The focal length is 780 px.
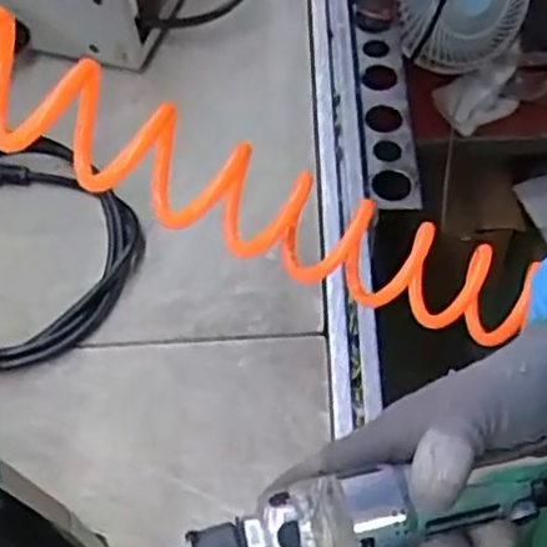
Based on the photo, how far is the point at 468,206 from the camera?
54.58 inches

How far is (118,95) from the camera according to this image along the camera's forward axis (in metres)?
0.824

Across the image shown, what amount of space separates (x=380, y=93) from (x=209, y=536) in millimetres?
608

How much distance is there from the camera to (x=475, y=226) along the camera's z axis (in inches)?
54.91

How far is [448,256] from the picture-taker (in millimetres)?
1383

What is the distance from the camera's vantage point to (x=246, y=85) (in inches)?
31.84

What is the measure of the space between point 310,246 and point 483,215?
30.41 inches

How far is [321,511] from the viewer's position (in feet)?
1.099

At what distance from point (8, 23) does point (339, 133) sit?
450 millimetres

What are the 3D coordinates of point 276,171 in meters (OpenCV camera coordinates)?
(0.005, -0.094, 0.763)

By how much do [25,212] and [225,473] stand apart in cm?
32.0

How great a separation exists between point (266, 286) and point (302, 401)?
0.368 ft

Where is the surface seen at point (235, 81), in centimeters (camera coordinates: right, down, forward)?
(-3.5, -18.6, 80.9)

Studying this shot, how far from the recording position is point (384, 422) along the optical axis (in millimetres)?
375

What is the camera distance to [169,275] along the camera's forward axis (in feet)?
2.293

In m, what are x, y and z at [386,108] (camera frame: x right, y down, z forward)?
(0.121, -0.170, 0.837)

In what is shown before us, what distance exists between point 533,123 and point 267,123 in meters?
0.663

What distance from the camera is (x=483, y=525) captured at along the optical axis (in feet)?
1.146
